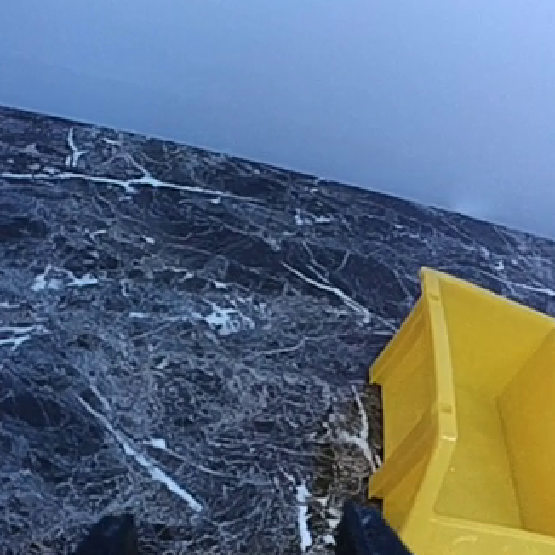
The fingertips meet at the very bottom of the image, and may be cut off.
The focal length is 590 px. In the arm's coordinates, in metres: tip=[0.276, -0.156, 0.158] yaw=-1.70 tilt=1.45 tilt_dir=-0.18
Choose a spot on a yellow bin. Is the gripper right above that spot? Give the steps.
Yellow bin: pixel (499, 482)
Where the gripper would land: below the picture
Error right in the picture ≈ 0.228 m
Error up in the picture ≈ 0.137 m
Picture right, in the arm's axes = (cos(yaw), sin(yaw)) = (cos(-1.70), sin(-1.70)) = (-0.129, -0.992)
Picture up, in the arm's axes = (-sin(yaw), cos(yaw)) = (0.992, -0.129)
Move = error right × picture right + error up × picture up = 0.228 × (-0.129, -0.992) + 0.137 × (0.992, -0.129) = (0.106, -0.244) m
Target = tip + move = (0.276, -0.156) + (0.106, -0.244) = (0.382, -0.400) m
Distance to move = √(0.106² + (-0.244)²) = 0.266 m
Lined up (within 0.02 m)? 0.266 ≥ 0.02, so no
